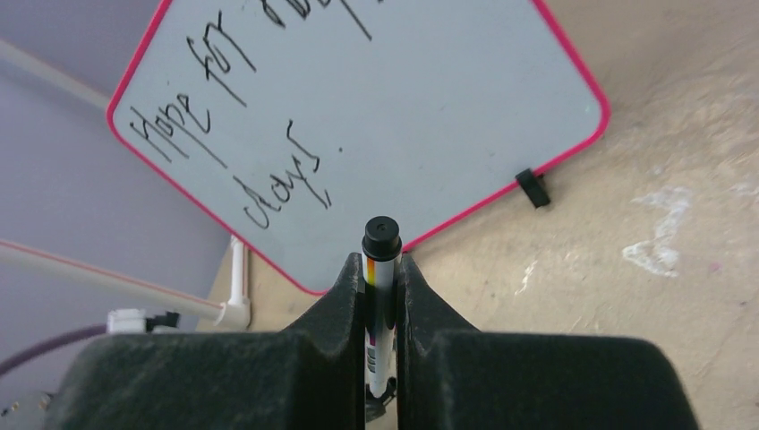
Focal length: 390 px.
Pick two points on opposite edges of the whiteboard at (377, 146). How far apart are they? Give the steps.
Physical size ≈ 40.1 cm
Endpoints: (129, 146), (584, 146)
Size in pixels = 584 - 129 = 455 px
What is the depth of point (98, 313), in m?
0.664
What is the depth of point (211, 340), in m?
0.034
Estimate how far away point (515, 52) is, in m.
0.250
